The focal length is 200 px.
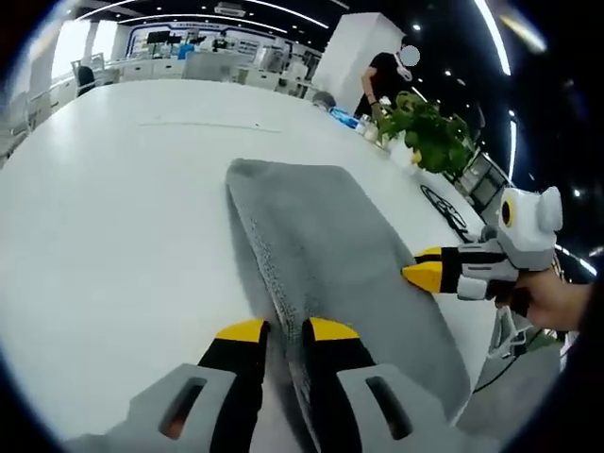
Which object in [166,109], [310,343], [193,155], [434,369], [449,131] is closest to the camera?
[310,343]

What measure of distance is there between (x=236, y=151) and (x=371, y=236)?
211 mm

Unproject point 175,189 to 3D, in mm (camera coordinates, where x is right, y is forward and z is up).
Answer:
(-121, 173, 42)

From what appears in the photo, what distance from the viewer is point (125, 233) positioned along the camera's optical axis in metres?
0.121

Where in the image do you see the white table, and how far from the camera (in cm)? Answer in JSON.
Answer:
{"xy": [123, 208], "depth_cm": 13.3}

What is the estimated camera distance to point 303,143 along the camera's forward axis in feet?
1.235

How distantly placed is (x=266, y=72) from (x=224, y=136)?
246.0cm

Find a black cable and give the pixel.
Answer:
[444,203]

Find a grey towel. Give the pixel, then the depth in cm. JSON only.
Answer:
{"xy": [321, 226], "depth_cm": 18.4}

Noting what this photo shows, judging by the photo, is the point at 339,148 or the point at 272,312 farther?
the point at 339,148

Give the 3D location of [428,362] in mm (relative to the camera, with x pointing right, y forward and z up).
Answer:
(114, 113, -112)

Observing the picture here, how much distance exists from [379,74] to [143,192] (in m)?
1.629

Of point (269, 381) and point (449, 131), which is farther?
point (449, 131)

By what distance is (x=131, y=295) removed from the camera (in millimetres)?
97

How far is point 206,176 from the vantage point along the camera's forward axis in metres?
0.202

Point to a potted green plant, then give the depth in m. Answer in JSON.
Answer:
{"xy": [429, 132], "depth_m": 0.461}

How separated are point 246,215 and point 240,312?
0.080m

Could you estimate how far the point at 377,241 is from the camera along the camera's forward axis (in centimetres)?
19.7

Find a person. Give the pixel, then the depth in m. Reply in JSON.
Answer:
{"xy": [382, 75], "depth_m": 1.054}

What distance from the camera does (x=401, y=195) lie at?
407mm

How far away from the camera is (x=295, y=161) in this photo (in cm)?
30.3

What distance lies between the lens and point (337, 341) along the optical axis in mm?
81
